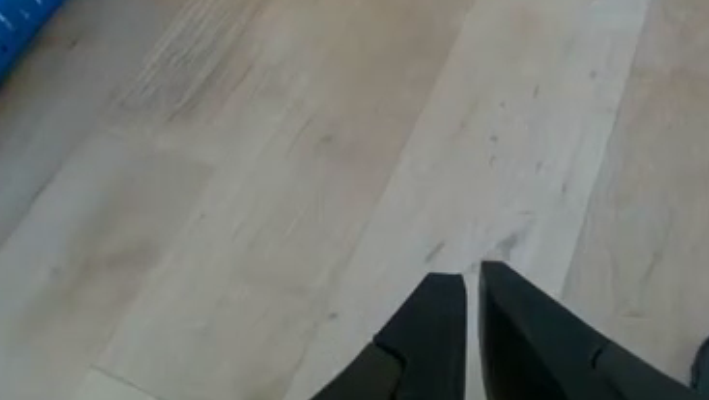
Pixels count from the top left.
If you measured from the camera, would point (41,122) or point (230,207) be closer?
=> point (230,207)
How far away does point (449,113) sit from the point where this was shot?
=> 0.156 m
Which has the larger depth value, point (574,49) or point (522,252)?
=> point (574,49)
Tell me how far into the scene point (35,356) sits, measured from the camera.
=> 0.151 m
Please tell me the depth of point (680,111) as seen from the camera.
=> 0.139 m
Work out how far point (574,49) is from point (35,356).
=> 0.150 m
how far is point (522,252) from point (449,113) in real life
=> 0.042 m
